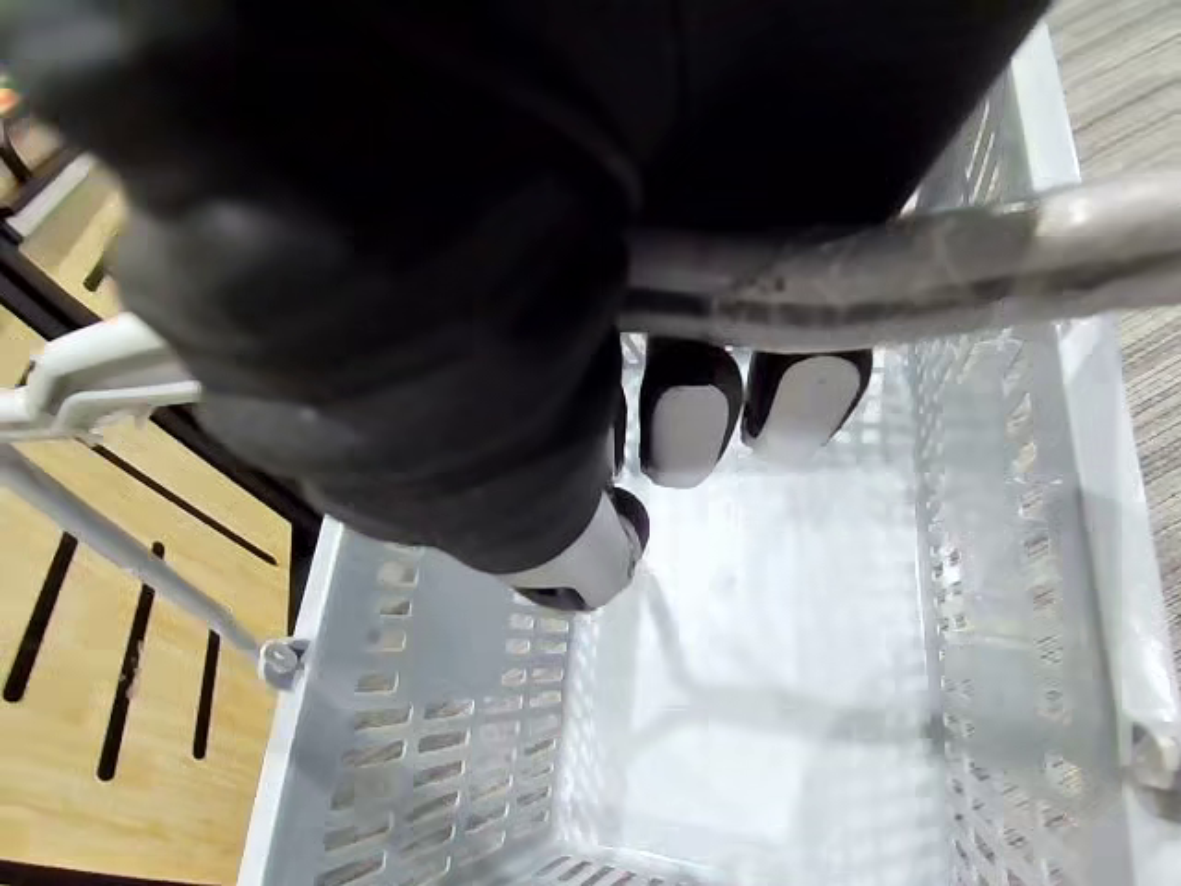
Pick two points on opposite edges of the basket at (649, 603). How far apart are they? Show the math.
True size: about 26.2 cm
Edges: (305, 603), (1159, 603)
Size in the image = 1159 - 305 = 854 px
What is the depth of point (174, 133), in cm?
3.8
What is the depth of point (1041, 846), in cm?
14.7
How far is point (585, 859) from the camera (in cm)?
32.6
